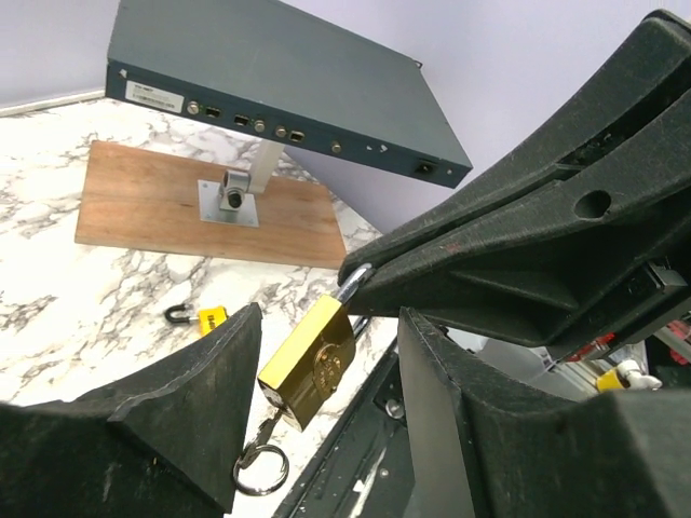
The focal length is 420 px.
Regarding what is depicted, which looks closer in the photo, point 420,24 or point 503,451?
point 503,451

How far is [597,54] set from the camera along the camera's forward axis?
0.626 metres

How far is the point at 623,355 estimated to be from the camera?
3.401 feet

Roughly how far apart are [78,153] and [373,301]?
0.728 m

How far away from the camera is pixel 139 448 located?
2.42 inches

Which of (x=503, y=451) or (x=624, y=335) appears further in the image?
(x=624, y=335)

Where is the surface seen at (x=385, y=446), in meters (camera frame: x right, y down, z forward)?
(0.054, 0.260, 0.602)

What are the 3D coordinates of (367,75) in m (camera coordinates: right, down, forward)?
(0.028, -0.271, 0.604)

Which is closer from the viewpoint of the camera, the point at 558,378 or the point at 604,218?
the point at 604,218

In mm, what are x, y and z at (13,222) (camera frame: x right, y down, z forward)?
(-451, -56, 563)

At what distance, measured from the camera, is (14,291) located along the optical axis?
509 millimetres

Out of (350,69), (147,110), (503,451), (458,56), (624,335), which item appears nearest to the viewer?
(503,451)

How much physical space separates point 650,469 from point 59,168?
0.793 meters

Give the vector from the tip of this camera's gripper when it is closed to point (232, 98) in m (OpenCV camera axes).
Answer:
(-0.109, -0.184, 0.271)

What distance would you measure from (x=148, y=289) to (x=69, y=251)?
115 mm

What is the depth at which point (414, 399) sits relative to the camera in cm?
11.8

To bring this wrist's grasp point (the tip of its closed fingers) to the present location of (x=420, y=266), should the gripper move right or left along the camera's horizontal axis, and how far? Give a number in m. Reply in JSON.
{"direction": "right", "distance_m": 0.029}

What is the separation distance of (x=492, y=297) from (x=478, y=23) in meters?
0.677

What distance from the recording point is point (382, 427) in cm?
61.9

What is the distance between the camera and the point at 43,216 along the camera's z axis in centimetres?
58.8

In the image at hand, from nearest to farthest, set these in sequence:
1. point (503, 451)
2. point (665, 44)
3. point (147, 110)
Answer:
point (503, 451)
point (665, 44)
point (147, 110)

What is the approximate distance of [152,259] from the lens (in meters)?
0.624

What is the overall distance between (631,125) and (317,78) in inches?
18.24

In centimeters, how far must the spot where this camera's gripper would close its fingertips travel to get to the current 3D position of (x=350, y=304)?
1.0

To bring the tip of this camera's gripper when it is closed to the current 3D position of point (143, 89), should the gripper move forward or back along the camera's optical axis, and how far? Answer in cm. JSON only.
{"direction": "forward", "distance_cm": 24.6}

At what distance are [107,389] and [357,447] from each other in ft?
1.829

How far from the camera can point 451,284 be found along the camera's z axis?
0.472 feet
